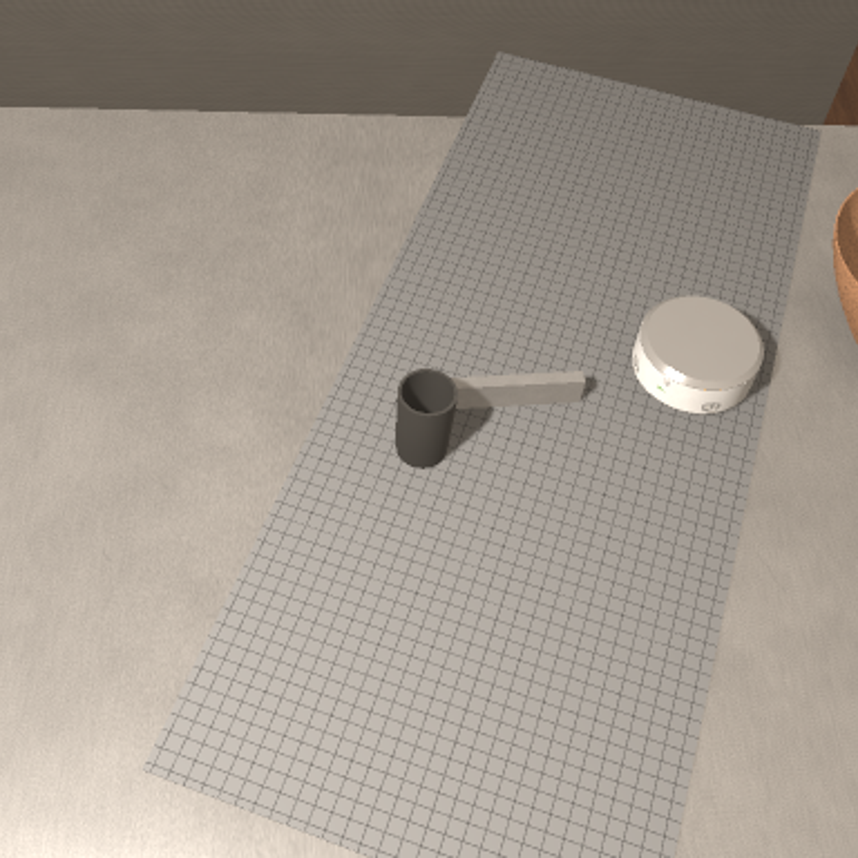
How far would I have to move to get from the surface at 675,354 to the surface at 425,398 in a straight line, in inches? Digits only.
7

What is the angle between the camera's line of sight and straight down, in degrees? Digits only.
36

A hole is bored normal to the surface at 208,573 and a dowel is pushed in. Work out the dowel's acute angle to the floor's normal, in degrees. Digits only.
0

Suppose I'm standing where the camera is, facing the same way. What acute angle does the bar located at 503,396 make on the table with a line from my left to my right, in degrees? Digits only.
7

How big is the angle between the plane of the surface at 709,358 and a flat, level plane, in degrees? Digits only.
0

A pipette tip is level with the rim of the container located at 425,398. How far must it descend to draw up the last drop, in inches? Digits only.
2

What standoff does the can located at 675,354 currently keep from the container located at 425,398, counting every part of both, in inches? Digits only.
6

